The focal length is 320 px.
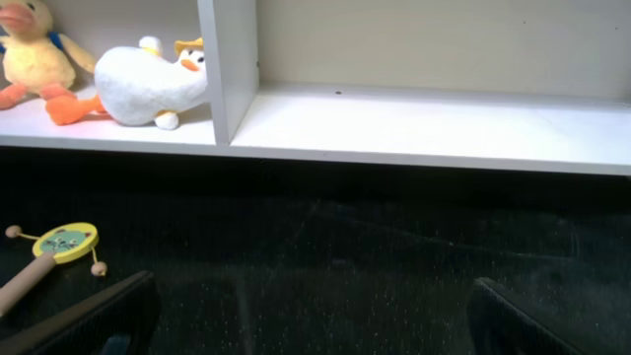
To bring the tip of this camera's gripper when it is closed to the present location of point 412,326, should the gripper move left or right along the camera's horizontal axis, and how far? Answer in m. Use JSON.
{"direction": "right", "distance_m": 0.079}

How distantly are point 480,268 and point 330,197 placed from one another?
7.00 inches

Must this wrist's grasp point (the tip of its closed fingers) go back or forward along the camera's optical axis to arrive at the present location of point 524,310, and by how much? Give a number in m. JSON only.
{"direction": "back", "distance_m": 0.023}

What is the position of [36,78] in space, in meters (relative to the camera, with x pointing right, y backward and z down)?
(-0.312, -0.362, -0.115)

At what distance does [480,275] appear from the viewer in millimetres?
304

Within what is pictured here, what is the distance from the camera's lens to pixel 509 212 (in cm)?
38.2

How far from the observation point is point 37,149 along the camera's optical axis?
1.557 ft

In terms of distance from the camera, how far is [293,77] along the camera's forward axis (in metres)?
0.471

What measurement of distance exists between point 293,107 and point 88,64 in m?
0.281

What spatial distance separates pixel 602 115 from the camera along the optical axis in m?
0.412

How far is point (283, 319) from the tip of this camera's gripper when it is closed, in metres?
0.182

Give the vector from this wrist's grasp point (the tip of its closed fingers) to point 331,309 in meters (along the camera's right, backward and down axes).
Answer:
(0.015, -0.169, 0.077)

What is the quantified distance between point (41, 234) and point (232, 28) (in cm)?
28.6

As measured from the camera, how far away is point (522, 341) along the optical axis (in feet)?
0.241

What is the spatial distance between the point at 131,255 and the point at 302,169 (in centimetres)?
23.1

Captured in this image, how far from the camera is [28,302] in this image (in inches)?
10.35

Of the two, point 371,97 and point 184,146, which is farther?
point 371,97

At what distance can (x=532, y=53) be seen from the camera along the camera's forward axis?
441 millimetres

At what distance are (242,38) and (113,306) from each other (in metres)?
0.325

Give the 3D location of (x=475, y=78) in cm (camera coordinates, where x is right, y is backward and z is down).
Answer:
(23.3, -46.2, -14.7)

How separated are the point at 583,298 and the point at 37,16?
62.8cm

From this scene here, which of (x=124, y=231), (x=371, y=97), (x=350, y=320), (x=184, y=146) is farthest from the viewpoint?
(x=371, y=97)

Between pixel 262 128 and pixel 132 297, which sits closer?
pixel 132 297

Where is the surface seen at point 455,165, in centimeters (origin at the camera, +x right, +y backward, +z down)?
(13.6, -31.0, -1.5)

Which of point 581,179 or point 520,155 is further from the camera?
point 581,179

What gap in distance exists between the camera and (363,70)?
46.1cm

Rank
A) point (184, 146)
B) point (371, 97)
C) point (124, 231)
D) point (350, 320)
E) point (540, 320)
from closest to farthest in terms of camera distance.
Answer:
point (540, 320) → point (350, 320) → point (184, 146) → point (124, 231) → point (371, 97)
